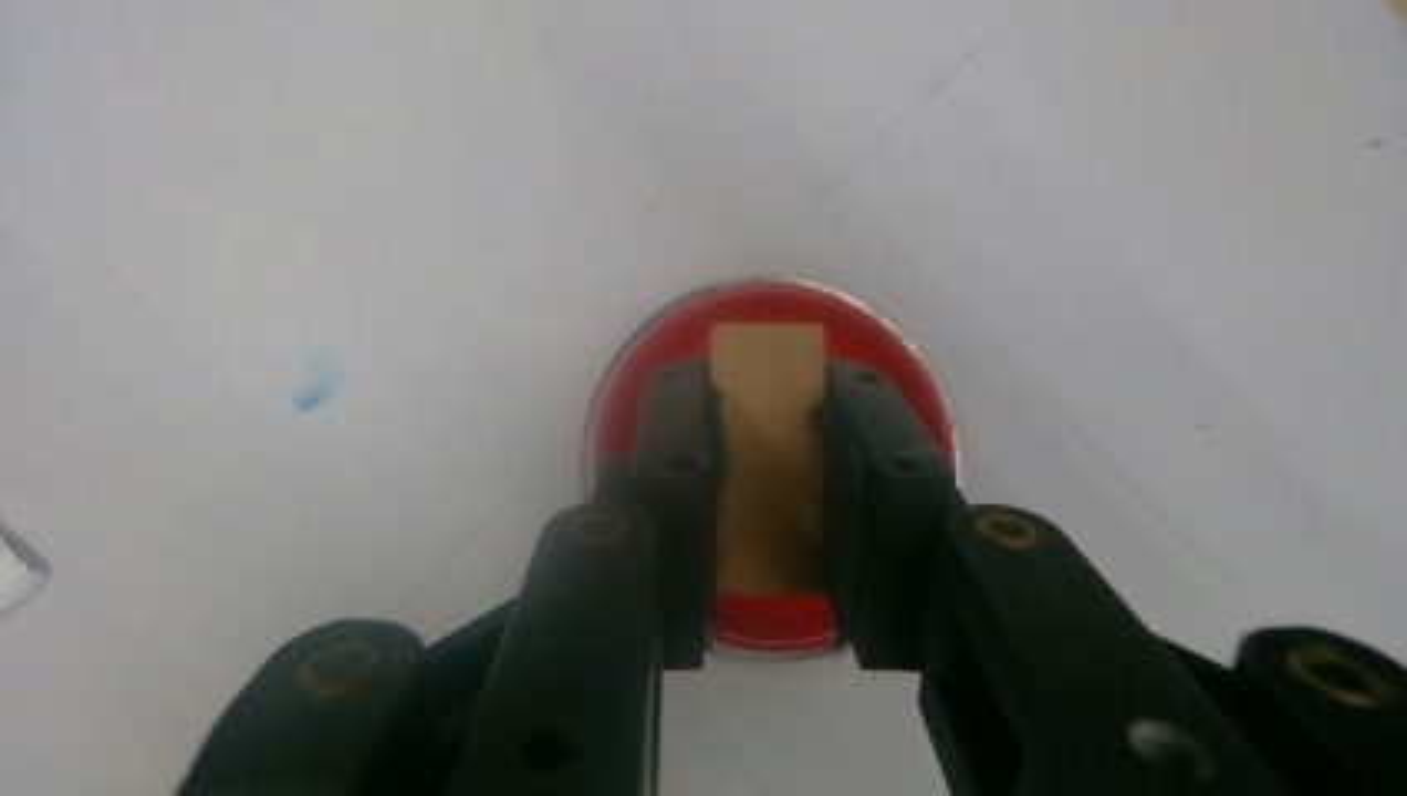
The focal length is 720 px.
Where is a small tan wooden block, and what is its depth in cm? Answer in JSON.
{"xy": [764, 356], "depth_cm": 9.6}
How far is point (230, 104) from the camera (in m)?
0.161
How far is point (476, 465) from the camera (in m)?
0.158
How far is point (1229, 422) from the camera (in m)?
0.178
